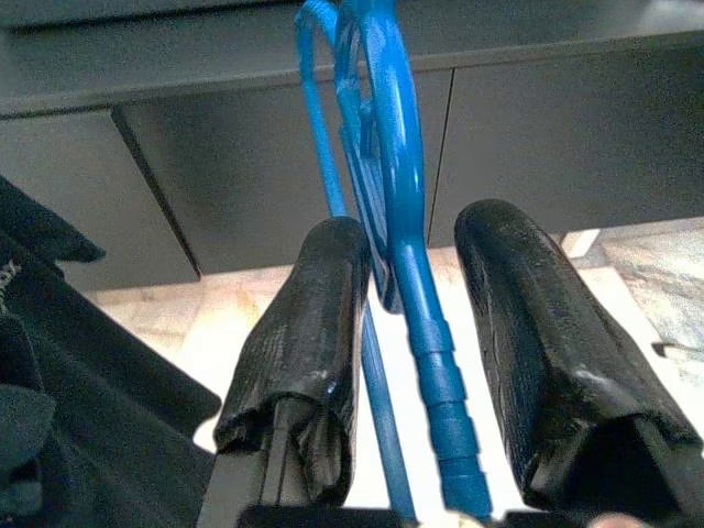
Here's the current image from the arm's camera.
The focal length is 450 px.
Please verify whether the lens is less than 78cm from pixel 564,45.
Yes
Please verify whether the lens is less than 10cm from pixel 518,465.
Yes
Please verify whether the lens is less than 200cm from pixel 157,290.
Yes
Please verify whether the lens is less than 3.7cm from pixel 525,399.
No
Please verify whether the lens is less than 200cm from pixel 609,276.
Yes
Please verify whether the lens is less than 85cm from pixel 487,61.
Yes
